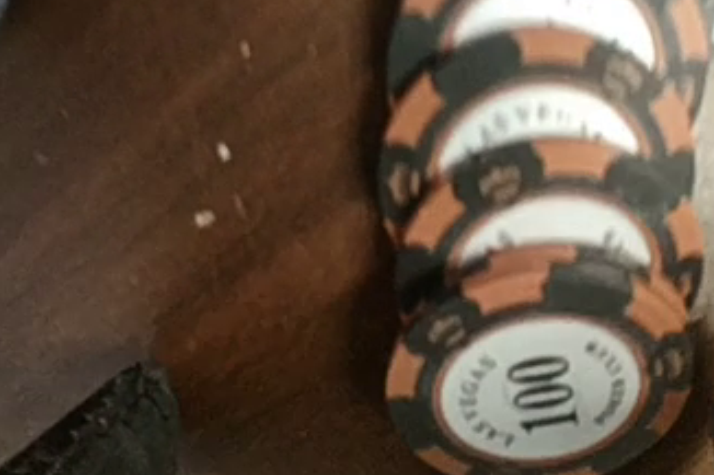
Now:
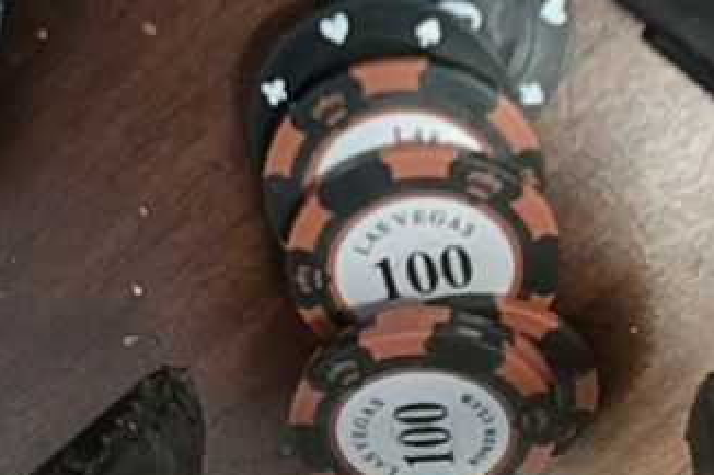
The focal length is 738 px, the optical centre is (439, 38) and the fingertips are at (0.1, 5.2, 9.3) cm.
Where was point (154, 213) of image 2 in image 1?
[258, 51]
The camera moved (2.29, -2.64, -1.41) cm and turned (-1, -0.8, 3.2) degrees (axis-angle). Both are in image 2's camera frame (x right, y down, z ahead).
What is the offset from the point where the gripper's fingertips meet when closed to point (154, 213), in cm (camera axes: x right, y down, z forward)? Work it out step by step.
Same point in image 1: (258, 51)
Lens distortion: too large to triangulate
Estimated depth ≈ 10.9 cm
Right of the camera ≈ -4.5 cm
Down from the camera ≈ 2.8 cm
From the fingertips = (right, down, depth) − fingertips = (-4.5, 2.8, 10.9) − (0.1, 5.2, 9.3) = (-4.6, -2.4, 1.6) cm
If I closed now, would that point be between the fingertips? no
